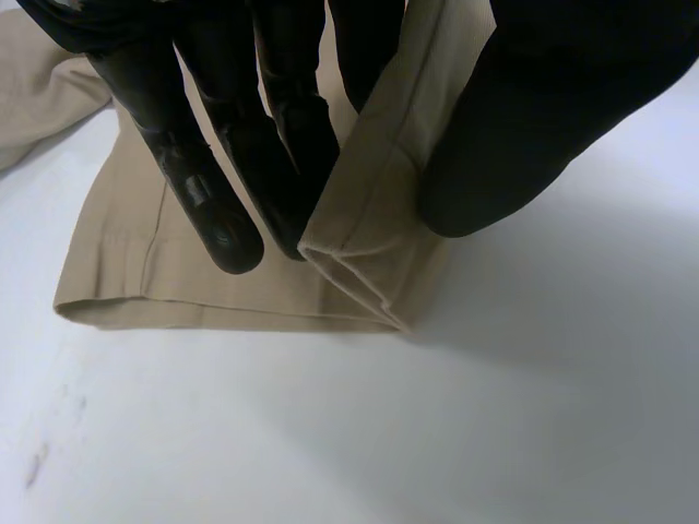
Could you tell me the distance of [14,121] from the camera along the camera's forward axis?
550 millimetres

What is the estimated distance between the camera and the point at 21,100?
55.6 centimetres

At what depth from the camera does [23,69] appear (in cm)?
56.0

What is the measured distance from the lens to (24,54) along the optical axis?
56.3cm

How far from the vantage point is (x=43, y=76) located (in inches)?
21.98

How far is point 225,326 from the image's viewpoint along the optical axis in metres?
0.39

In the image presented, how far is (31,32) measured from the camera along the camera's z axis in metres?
0.57

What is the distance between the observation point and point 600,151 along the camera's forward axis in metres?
0.35
